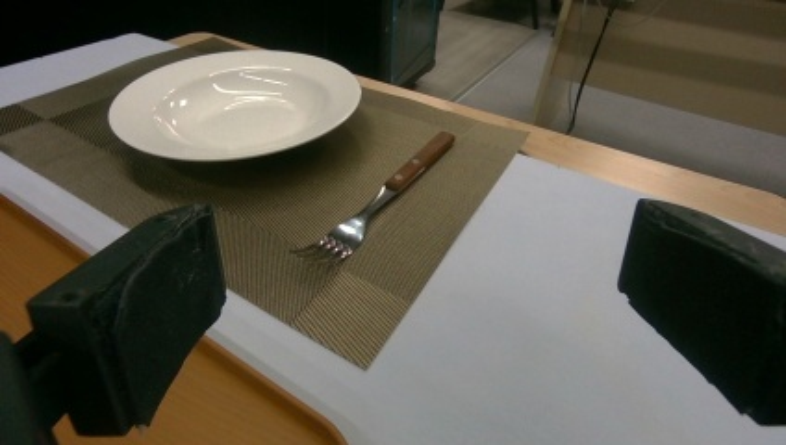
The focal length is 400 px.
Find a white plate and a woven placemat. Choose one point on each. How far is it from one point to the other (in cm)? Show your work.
White plate: pixel (236, 104), depth ≈ 40.3 cm
Woven placemat: pixel (282, 195), depth ≈ 31.3 cm
Difference in the image plane ≈ 12.1 cm
Depth difference = 40.3 - 31.3 = 9.0 cm
Total distance = √(difference in the image plane² + depth difference²) = √(12.1² + 9.0²) = 15.1 cm
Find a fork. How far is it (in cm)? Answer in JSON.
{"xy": [340, 243], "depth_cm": 27.5}
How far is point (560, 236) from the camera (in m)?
0.29
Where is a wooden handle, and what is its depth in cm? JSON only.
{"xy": [434, 149], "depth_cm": 35.4}
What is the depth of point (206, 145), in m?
0.34
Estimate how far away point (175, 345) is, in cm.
6.9
